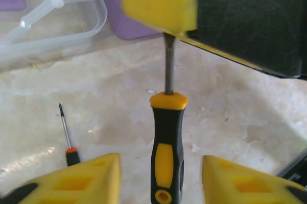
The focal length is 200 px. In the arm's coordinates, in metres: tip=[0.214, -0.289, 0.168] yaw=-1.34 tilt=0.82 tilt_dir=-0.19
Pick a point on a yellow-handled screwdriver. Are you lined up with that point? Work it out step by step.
Yellow-handled screwdriver: pixel (167, 157)
Where the gripper would land if lowered straight down: (161, 164)
Offset right in the image ≈ 0.001 m
Offset up in the image ≈ 0.004 m
Image right, in the arm's axes = (cos(yaw), sin(yaw)) = (cos(-1.34), sin(-1.34)) = (0.229, -0.973)
Image up, in the arm's axes = (-sin(yaw), cos(yaw)) = (0.973, 0.229)
Move = offset right × image right + offset up × image up = 0.001 × (0.229, -0.973) + 0.004 × (0.973, 0.229) = (0.004, 0.000) m
New position = tip + move = (0.214, -0.289) + (0.004, 0.000) = (0.218, -0.289) m
Length of the move = √(0.004² + 0.000²) = 0.004 m
Lined up (within 0.02 m)? 0.004 < 0.02, so yes
